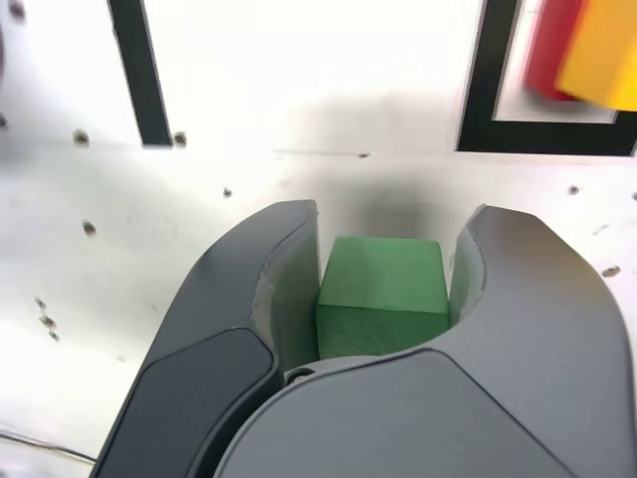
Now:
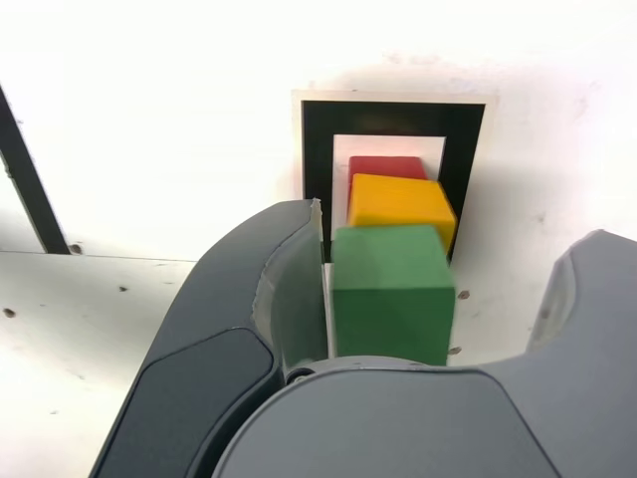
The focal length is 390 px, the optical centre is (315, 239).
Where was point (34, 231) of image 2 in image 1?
[133, 114]
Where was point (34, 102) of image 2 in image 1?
out of view
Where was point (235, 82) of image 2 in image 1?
out of view
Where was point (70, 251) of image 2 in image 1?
[172, 142]
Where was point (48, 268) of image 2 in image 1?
[141, 167]
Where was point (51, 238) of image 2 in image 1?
[151, 125]
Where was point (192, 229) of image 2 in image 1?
[326, 106]
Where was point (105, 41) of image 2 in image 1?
out of view
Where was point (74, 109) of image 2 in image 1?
out of view
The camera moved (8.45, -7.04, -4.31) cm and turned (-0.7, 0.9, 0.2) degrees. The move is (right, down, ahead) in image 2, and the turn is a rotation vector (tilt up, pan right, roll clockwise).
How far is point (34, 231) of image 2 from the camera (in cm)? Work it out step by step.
Match in image 1: (133, 114)
Lens distortion: small
Corrected for the turn = (133, 114) rotated by (0.7, -0.9, -0.2) degrees = (124, 108)
Parallax in y = 108 - 231 = -123 px
Pixels from centre = 108 - 239 = -131 px
Depth = (focal length × move down - pixels from centre × move ahead) / parallax = (390 × (-7.04) - (-131) × (-4.31)) / (-123) = (-2745.6 - 564.61) / (-123) = -3310.21 / (-123) = 26.9 cm
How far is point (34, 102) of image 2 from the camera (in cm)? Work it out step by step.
Match in image 1: out of view, so can't triangulate
Depth ≈ 22.1 cm
